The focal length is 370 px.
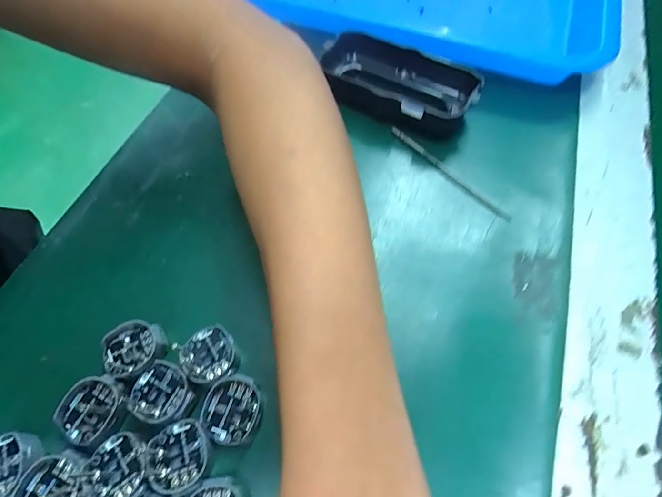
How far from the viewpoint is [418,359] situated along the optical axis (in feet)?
0.609

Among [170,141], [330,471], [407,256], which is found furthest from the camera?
[170,141]

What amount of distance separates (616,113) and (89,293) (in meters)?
0.364

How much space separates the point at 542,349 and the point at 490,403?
3.9cm

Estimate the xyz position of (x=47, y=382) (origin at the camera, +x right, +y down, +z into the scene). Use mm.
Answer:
(-140, 66, 184)

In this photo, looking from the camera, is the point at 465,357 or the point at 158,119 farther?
the point at 158,119

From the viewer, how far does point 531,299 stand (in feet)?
0.646

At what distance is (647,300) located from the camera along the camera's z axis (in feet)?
0.661

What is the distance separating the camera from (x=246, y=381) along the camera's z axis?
0.172m

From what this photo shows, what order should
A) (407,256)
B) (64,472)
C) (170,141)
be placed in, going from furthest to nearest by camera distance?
(170,141) > (407,256) > (64,472)

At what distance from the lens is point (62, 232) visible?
220 mm

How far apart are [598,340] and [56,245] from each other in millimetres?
302

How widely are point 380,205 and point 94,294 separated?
6.78 inches

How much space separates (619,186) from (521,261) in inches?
3.71

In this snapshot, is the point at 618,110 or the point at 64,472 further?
the point at 618,110

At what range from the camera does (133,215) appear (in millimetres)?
227

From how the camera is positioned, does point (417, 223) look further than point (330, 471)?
Yes

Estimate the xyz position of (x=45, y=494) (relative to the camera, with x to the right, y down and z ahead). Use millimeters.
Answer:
(-119, 102, 155)

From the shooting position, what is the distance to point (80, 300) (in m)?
0.205

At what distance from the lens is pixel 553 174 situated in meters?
0.240

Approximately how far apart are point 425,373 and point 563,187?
0.495 ft

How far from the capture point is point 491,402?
0.175 m

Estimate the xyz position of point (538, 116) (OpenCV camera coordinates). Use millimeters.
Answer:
(147, -93, 264)
